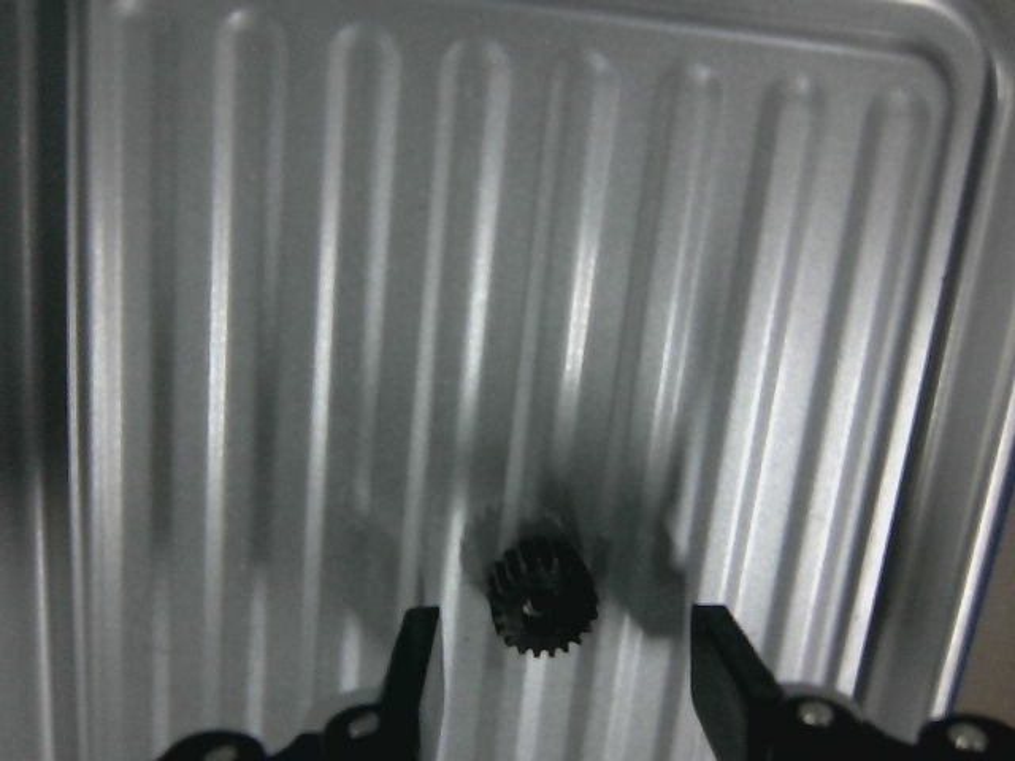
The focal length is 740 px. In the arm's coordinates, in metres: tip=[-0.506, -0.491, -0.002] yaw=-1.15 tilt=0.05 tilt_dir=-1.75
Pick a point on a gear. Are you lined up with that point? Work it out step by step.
Gear: at (541, 590)
Spot straight below the gripper: (564, 646)
Error right in the picture ≈ -0.006 m
Error up in the picture ≈ 0.019 m
Picture right, in the arm's axes = (cos(yaw), sin(yaw)) = (cos(-1.15), sin(-1.15)) = (0.408, -0.913)
Picture up, in the arm's axes = (-sin(yaw), cos(yaw)) = (0.913, 0.408)
Move = error right * picture right + error up * picture up = -0.006 * (0.408, -0.913) + 0.019 * (0.913, 0.408) = (0.015, 0.013) m
Goal = tip + move = (-0.506, -0.491) + (0.015, 0.013) = (-0.491, -0.478) m
Length of the move = sqrt(0.015^2 + 0.013^2) = 0.01985 m
Lined up (within 0.02 m)? 0.01985 < 0.02, so yes
